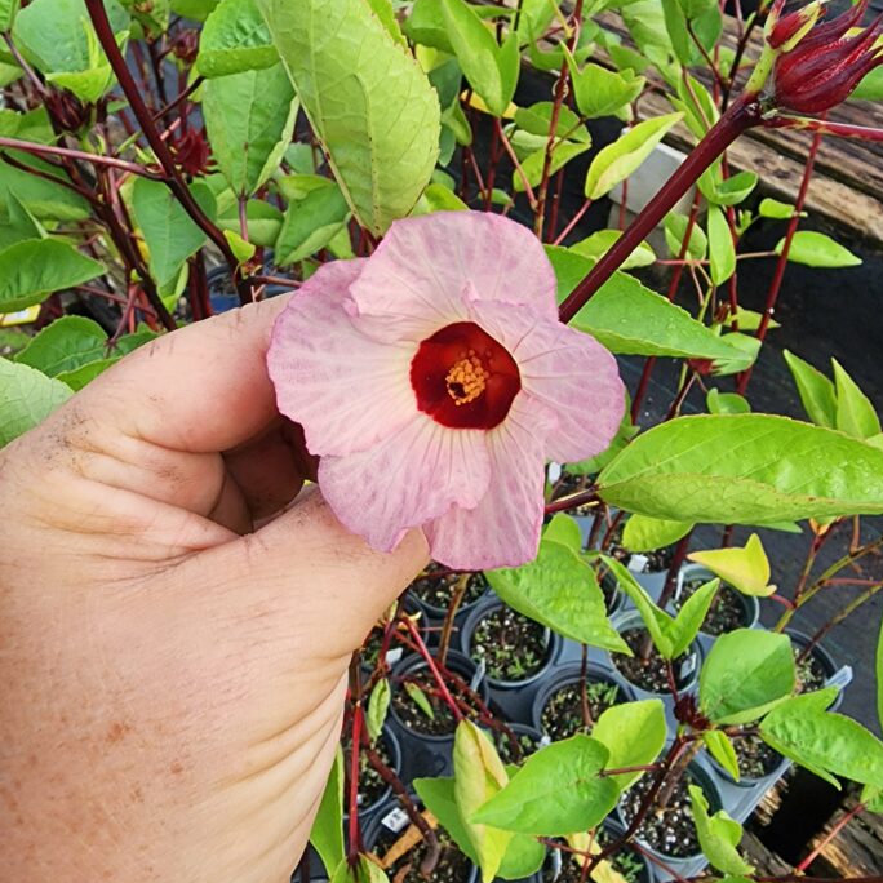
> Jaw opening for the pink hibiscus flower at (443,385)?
6.7 centimetres
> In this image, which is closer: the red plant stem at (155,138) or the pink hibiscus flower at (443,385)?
the pink hibiscus flower
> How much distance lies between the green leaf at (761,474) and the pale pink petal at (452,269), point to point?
8.5 centimetres
